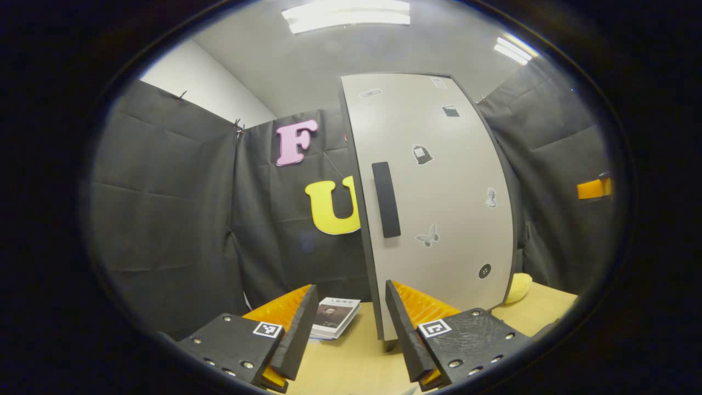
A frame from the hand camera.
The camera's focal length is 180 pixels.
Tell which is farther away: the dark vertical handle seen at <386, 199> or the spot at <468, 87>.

spot at <468, 87>

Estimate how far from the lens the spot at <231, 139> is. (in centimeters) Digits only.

100.8

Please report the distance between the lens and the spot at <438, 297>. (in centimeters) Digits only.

31.3

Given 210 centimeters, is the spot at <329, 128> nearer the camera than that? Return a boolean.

True

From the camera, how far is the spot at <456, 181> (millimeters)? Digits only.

343

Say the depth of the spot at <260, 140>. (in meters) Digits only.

1.074

